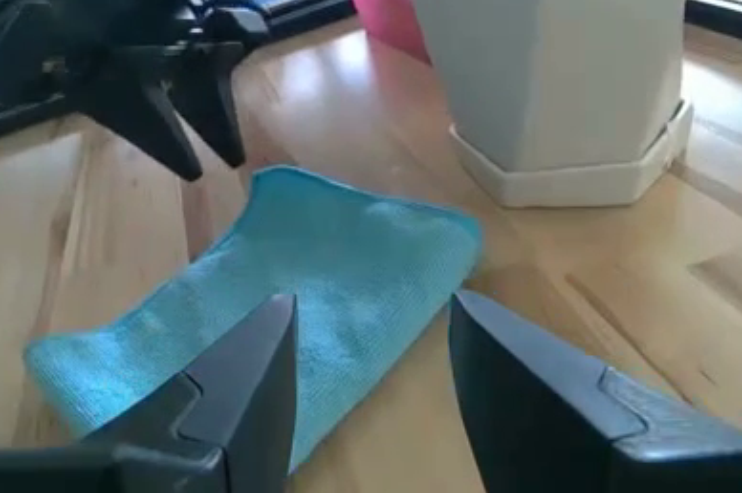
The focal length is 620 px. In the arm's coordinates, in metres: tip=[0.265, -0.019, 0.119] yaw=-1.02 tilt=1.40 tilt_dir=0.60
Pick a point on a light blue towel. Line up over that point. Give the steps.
Light blue towel: at (371, 255)
Spot straight below the gripper: below the picture
Gap right in the picture ≈ -0.014 m
Gap up in the picture ≈ 0.181 m
Picture right, in the arm's axes = (cos(yaw), sin(yaw)) = (cos(-1.02), sin(-1.02)) = (0.523, -0.852)
Picture up, in the arm's axes = (-sin(yaw), cos(yaw)) = (0.852, 0.523)
Move = gap right · picture right + gap up · picture up = -0.014 · (0.523, -0.852) + 0.181 · (0.852, 0.523) = (0.147, 0.107) m
Goal = tip + move = (0.265, -0.019) + (0.147, 0.107) = (0.412, 0.088) m
Distance to move = √(0.147² + 0.107²) = 0.182 m
Already lined up (within 0.02 m)? 0.182 ≥ 0.02, so no
